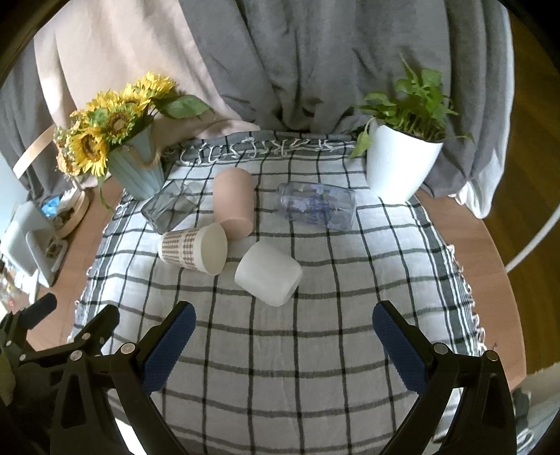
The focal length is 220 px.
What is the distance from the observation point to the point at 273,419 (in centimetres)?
18.8

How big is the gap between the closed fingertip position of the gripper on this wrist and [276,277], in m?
0.11

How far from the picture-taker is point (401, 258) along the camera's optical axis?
308 mm

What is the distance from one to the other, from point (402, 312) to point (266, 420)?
22.9cm

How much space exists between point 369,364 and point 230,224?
0.27 metres

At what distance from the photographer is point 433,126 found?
265 mm

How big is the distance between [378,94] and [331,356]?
0.37 metres

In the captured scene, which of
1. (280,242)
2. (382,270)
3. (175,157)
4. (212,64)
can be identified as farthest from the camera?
(175,157)

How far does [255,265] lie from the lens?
0.24 meters

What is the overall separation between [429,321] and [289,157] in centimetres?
43.0

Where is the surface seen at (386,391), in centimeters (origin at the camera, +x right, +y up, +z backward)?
(12.9, -18.8, -19.7)

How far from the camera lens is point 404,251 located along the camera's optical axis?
0.32 m

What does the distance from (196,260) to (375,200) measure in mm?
334

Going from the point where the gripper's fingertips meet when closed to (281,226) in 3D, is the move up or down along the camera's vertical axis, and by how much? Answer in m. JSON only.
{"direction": "up", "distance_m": 0.060}

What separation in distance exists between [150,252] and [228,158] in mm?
286

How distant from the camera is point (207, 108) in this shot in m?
0.36

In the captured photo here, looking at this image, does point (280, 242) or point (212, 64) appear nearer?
point (280, 242)

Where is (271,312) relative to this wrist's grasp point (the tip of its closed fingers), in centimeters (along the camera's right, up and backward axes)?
(-1.6, -5.8, -14.4)

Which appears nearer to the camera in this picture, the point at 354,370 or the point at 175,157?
the point at 354,370

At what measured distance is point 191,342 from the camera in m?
0.25

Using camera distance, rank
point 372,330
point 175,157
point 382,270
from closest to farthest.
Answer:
point 372,330 → point 382,270 → point 175,157

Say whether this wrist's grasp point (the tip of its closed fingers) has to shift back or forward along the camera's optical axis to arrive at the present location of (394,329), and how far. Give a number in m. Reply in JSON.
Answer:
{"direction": "back", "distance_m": 0.050}

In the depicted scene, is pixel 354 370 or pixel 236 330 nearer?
pixel 354 370

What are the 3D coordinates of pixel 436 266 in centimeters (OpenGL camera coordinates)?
(25.9, -4.4, -29.3)

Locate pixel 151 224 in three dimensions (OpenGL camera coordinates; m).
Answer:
(-0.234, 0.029, -0.333)

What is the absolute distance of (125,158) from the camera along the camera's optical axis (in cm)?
31.6

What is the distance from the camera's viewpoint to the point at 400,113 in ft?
0.91
